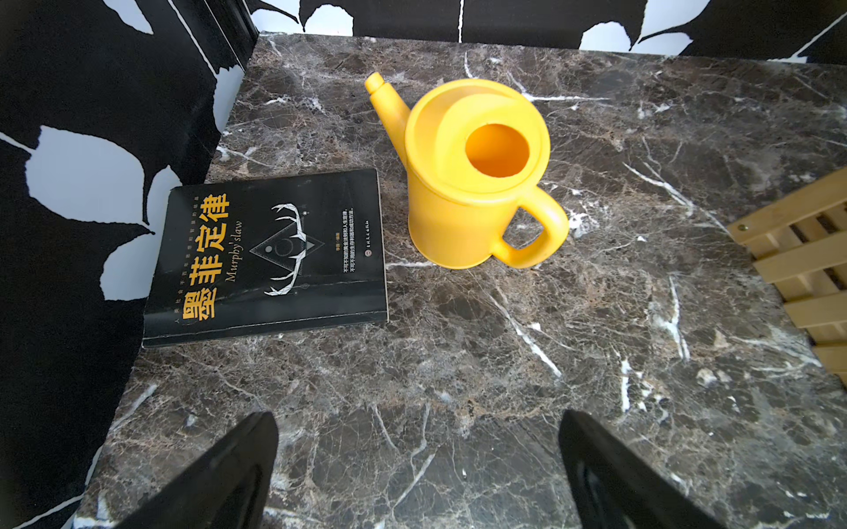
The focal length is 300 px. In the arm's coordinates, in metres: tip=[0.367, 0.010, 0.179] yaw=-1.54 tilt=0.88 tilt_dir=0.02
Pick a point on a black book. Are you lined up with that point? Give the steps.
Black book: at (271, 257)
Going straight down, the gripper lands at: (415, 406)
Offset right in the image ≈ -0.132 m
Offset up in the image ≈ 0.119 m
Image right, in the arm's axes = (cos(yaw), sin(yaw)) = (cos(-1.54), sin(-1.54)) = (0.031, -1.000)
Image up, in the arm's axes = (-sin(yaw), cos(yaw)) = (1.000, 0.031)
Move = offset right * image right + offset up * image up = -0.132 * (0.031, -1.000) + 0.119 * (1.000, 0.031) = (0.115, 0.136) m
New position = tip + move = (0.367, 0.010) + (0.115, 0.136) = (0.482, 0.146) m
Length of the move = sqrt(0.115^2 + 0.136^2) = 0.178 m
Lined up (within 0.02 m)? 0.178 >= 0.02, so no
